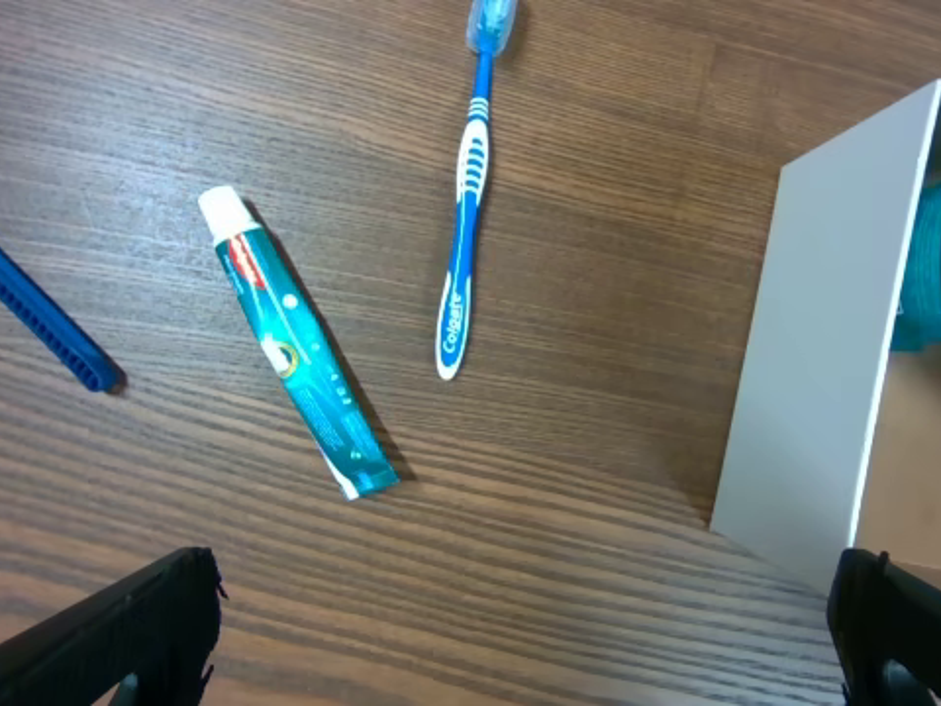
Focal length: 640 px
Turning the photo 90 degrees so its right edge becomes the bottom, would the teal toothpaste tube be above or below the gripper?
Above
If the teal toothpaste tube slid a bit rightward in the camera's view, would the room between it and the gripper become smaller or larger?
Smaller
